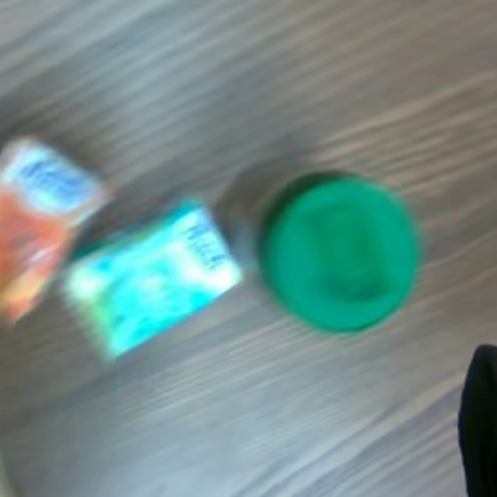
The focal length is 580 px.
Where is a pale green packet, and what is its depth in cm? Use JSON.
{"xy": [162, 268], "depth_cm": 27.9}
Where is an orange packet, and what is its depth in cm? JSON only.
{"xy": [8, 239], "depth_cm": 26.8}
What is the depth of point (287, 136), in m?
0.313
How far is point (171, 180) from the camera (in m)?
0.306
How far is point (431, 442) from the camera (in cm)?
34.5
